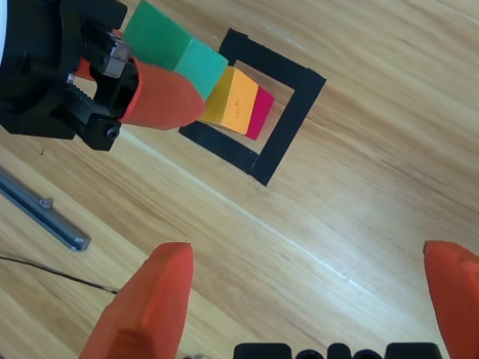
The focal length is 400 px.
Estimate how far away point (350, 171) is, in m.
0.33
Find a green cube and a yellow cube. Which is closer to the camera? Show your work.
Green cube: at (160, 42), depth ≈ 21.1 cm
Yellow cube: at (230, 102), depth ≈ 27.2 cm
Comparison: 21.1 < 27.2
Closer to the camera: green cube
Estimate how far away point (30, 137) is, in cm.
42.7
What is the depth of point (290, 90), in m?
0.34
